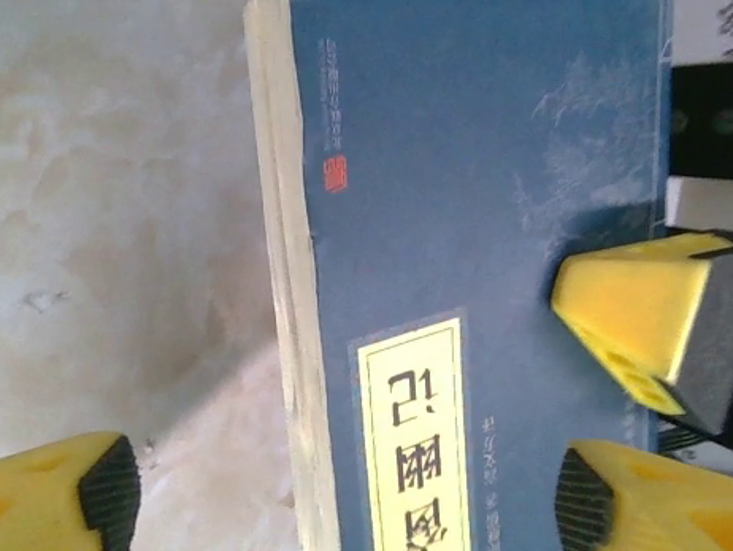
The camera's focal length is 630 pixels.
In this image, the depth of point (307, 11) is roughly 0.119 m.
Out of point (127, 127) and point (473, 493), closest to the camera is point (473, 493).
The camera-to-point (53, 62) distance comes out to 0.209 m.
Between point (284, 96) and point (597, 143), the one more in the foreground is point (284, 96).
